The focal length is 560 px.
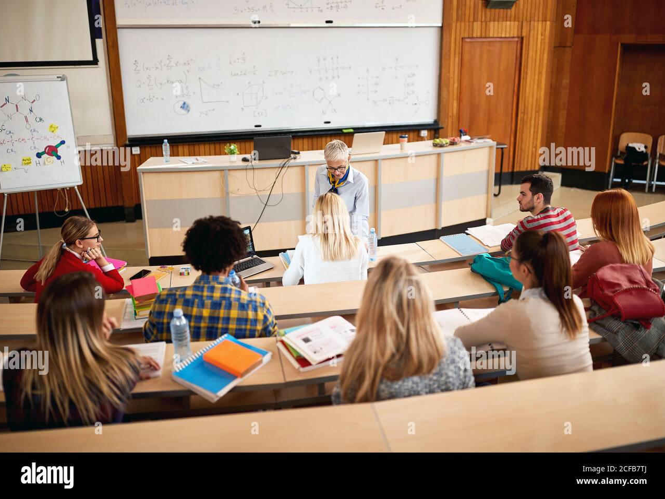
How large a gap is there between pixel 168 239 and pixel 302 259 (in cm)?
264

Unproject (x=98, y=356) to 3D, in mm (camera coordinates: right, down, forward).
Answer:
(-851, 388, 2057)

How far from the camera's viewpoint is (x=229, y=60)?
23.3 feet

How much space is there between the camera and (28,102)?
17.9ft

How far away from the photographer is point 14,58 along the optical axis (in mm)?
6473

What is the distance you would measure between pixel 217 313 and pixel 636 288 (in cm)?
210

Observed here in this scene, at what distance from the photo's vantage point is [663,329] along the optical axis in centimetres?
292

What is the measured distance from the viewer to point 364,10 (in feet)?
24.5

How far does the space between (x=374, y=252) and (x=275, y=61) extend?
4.14 meters

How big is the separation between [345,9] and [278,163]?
2.85m

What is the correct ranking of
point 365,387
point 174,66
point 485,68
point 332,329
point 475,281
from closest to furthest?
point 365,387
point 332,329
point 475,281
point 174,66
point 485,68

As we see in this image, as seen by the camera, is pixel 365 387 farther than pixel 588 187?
No

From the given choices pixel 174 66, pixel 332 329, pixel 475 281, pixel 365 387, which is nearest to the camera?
pixel 365 387

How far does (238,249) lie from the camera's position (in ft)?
8.67

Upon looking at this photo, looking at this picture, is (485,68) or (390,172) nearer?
(390,172)

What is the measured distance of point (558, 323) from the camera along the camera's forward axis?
7.94 feet

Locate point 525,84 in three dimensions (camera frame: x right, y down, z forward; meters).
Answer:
(2.93, -2.50, 8.56)

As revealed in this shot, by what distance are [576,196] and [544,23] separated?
261 centimetres

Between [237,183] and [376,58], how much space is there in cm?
316

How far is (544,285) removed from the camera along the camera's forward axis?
2428 millimetres

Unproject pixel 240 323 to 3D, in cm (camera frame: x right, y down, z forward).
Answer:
(-42, 34, 260)

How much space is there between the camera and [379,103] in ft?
26.0
